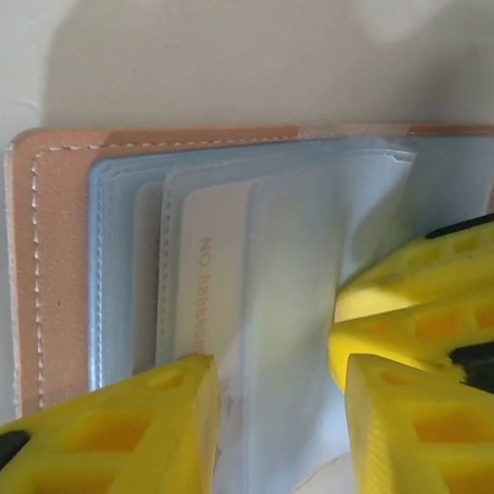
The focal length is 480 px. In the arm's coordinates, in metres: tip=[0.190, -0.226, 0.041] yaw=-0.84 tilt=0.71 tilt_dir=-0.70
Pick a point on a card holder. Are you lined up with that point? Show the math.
Card holder: pixel (34, 273)
Where the gripper would land, going straight down: (229, 336)
Error right in the picture ≈ -0.033 m
Error up in the picture ≈ 0.026 m
Picture right, in the arm's axes = (cos(yaw), sin(yaw)) = (cos(-0.84), sin(-0.84)) = (0.667, -0.745)
Picture up, in the arm's axes = (-sin(yaw), cos(yaw)) = (0.745, 0.667)
Move = error right × picture right + error up × picture up = -0.033 × (0.667, -0.745) + 0.026 × (0.745, 0.667) = (-0.003, 0.042) m
Goal = tip + move = (0.190, -0.226) + (-0.003, 0.042) = (0.187, -0.184) m
Length of the move = √((-0.003)² + 0.042²) = 0.042 m
Lined up (within 0.02 m)? 0.042 ≥ 0.02, so no
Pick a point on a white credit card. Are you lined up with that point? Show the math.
White credit card: pixel (212, 262)
Where the gripper would land, going straight down: (229, 336)
Error right in the picture ≈ -0.002 m
Error up in the picture ≈ 0.020 m
Picture right, in the arm's axes = (cos(yaw), sin(yaw)) = (cos(-0.84), sin(-0.84)) = (0.667, -0.745)
Picture up, in the arm's axes = (-sin(yaw), cos(yaw)) = (0.745, 0.667)
Move = error right × picture right + error up × picture up = -0.002 × (0.667, -0.745) + 0.020 × (0.745, 0.667) = (0.014, 0.015) m
Goal = tip + move = (0.190, -0.226) + (0.014, 0.015) = (0.204, -0.211) m
Length of the move = √(0.014² + 0.015²) = 0.021 m
Lined up (within 0.02 m)? 0.021 ≥ 0.02, so no
